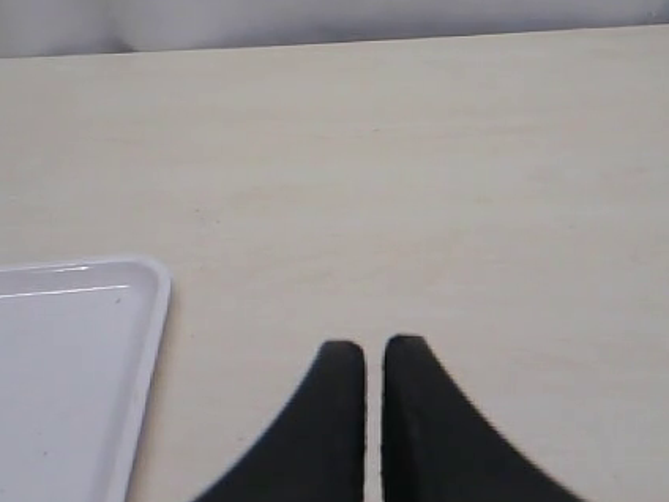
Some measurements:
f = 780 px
Question: Tell me which of point (660, 191) and point (78, 22) sits nearer to the lens.
Answer: point (660, 191)

Question: Tell me the distance from the viewpoint to point (142, 7). I need it in cm. Number only.
Answer: 68.7

Question: depth from camera for point (611, 221)
I need it in cm. Number only.
Answer: 44.5

Question: How far does the camera sit from point (95, 371) (cm)? Number only.
Answer: 38.5

Question: how far away is point (273, 65) from the camera in this shot
I need it in cm. Number only.
Answer: 65.9

Question: Does point (169, 321) fall at a range of less than 20cm from the camera? Write 1 for yes and 0 for no.
Answer: 0

Question: Straight-line distance, point (611, 221) to point (273, 65) (cm)? Number only.
Answer: 33.2

